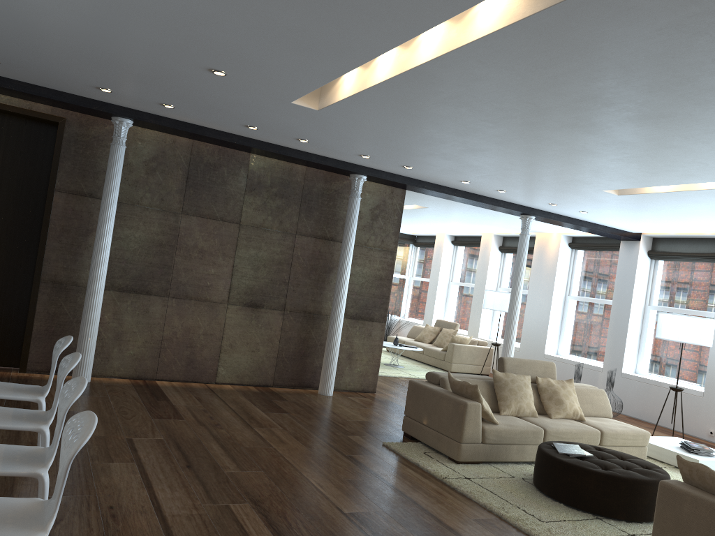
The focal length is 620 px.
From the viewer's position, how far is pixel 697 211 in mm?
7602

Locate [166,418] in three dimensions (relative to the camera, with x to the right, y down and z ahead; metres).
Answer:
(-1.77, 1.40, 5.75)

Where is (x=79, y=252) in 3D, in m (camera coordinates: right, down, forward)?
(-3.09, -0.17, 6.89)

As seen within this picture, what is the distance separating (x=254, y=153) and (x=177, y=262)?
1.63 meters

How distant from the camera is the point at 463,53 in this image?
3774mm

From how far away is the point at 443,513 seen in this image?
4358 millimetres

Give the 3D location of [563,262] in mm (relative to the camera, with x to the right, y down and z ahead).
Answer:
(3989, -115, 12011)

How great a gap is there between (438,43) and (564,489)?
3.49 metres

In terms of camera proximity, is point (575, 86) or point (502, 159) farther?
point (502, 159)

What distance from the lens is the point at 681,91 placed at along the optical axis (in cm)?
386

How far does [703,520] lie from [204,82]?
477 cm

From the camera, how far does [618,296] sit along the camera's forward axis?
34.7ft

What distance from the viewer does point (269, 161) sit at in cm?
782

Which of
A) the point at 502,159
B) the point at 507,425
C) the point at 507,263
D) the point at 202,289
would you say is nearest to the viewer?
the point at 507,425

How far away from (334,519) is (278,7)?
3.13m

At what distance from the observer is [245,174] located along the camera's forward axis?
770cm

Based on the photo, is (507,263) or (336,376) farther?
(507,263)

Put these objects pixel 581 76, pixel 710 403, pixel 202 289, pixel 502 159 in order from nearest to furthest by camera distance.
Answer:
pixel 581 76, pixel 502 159, pixel 202 289, pixel 710 403

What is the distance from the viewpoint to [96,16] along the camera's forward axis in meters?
4.08

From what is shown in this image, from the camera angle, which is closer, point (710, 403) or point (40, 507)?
point (40, 507)

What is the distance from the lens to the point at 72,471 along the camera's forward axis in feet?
13.4

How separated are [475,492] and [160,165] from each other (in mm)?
4980

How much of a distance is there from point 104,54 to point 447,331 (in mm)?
9642
